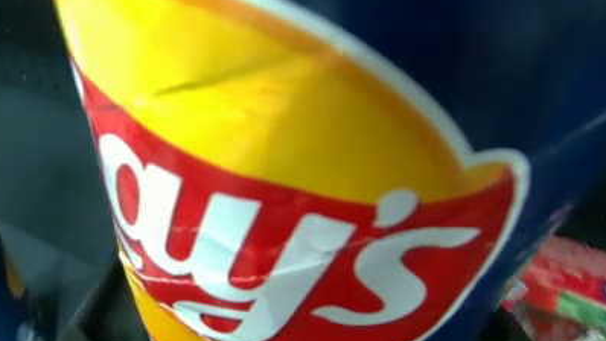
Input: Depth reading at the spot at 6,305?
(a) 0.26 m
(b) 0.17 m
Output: a
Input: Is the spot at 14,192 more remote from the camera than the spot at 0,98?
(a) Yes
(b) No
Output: b
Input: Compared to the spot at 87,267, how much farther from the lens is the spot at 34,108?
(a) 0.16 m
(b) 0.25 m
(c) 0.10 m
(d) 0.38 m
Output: a
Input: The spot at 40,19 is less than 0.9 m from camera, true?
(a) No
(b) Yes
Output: b
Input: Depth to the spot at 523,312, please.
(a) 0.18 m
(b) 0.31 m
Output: b
